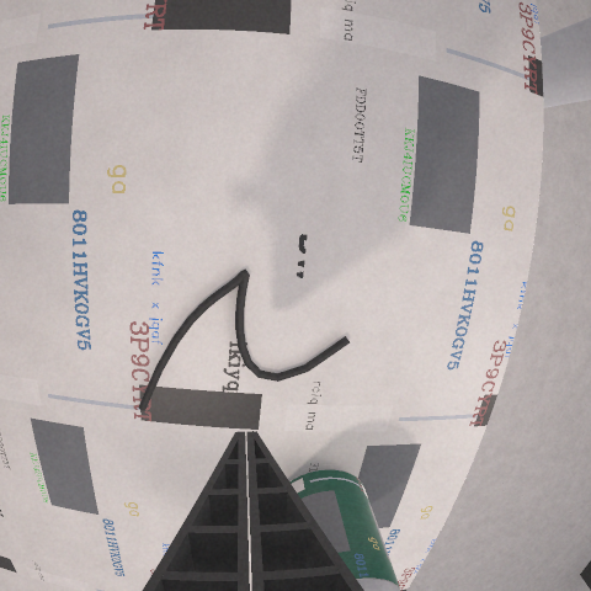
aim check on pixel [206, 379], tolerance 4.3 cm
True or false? True
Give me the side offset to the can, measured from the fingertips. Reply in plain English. I'd say 6.6 cm to the right.
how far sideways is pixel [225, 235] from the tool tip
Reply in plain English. That's 1.1 cm to the left.
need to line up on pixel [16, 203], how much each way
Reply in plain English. Just 14.7 cm to the left and 10.5 cm up.
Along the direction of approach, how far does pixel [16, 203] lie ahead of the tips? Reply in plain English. 9.0 cm.
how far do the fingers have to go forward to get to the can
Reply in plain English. Roughly 2.6 cm ahead of the tips.
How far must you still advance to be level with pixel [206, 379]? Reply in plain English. Pixel [206, 379] is 8.8 cm ahead.
